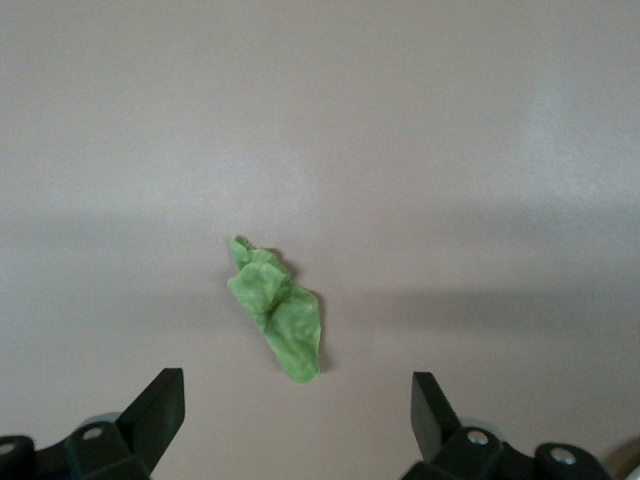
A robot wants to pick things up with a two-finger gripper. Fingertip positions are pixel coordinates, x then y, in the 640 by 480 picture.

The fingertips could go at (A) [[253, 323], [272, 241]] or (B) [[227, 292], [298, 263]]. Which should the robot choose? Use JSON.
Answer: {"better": "B", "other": "slips"}

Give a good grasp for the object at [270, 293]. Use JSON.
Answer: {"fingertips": [[237, 313], [306, 262]]}

